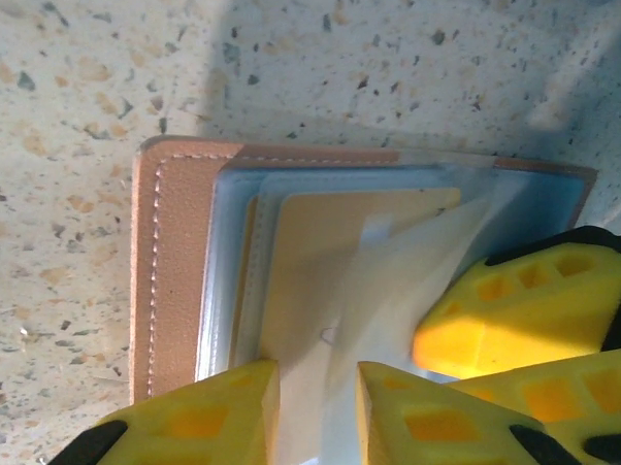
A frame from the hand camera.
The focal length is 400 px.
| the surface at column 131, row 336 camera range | 8 cm. |
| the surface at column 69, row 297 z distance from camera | 8 cm. |
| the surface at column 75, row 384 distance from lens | 9 cm. |
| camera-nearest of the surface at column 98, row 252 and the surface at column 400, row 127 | The surface at column 98, row 252. |
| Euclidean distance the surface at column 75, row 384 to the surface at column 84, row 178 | 5 cm. |
